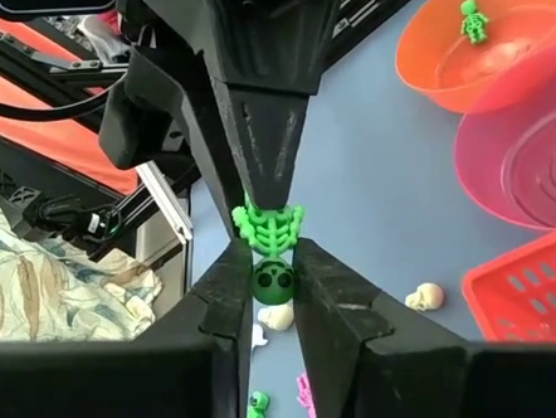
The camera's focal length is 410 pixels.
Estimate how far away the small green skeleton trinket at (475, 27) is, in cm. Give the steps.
Physical span ≈ 3.4 cm
Endpoints: (474, 0), (476, 43)
Span in the image = √((476 - 474)² + (43 - 0)²) = 43 px
Depth = focal length × physical span / span in the image = 410 × 3.4 / 43 = 32.4 cm
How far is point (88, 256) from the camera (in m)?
0.736
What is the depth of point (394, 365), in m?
0.053
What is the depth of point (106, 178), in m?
2.295
